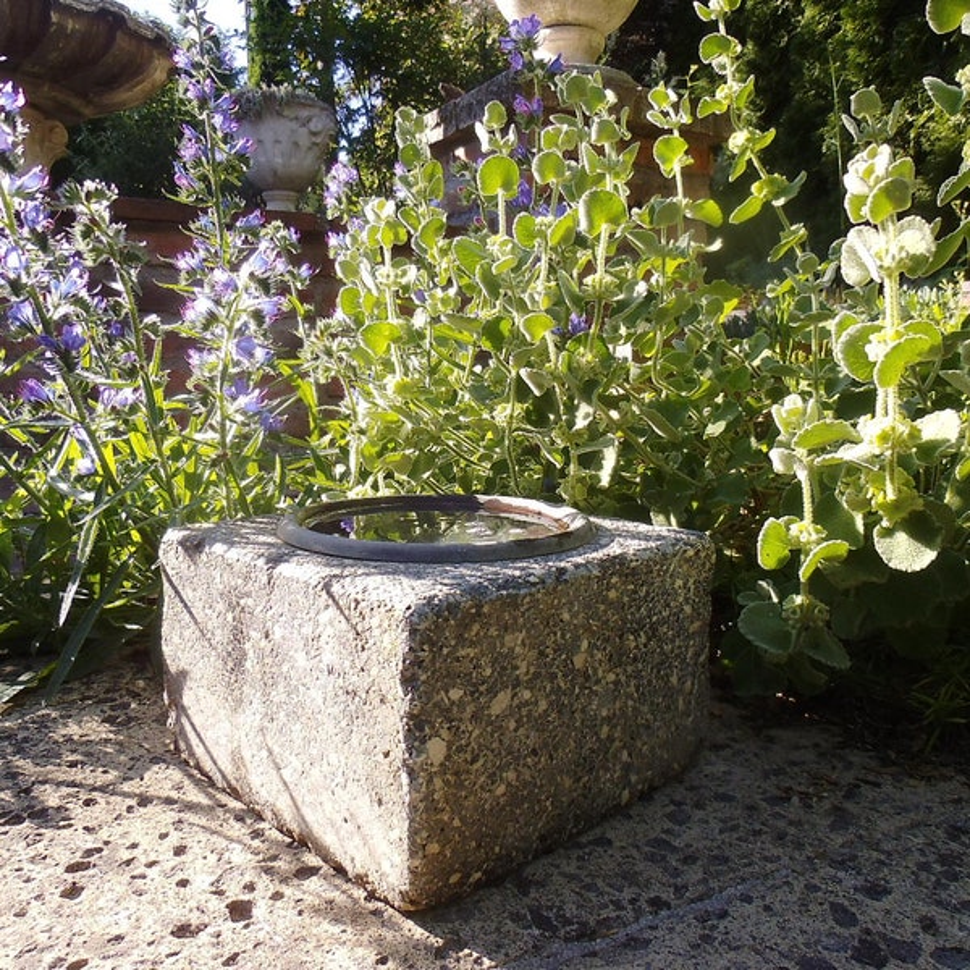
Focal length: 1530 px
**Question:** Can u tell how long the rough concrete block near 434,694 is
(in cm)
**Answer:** 36.3 cm

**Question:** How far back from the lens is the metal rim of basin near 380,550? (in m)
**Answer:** 1.060 m

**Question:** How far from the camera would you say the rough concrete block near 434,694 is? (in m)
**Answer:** 0.967 m

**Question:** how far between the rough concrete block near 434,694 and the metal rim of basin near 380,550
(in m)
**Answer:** 0.134 m

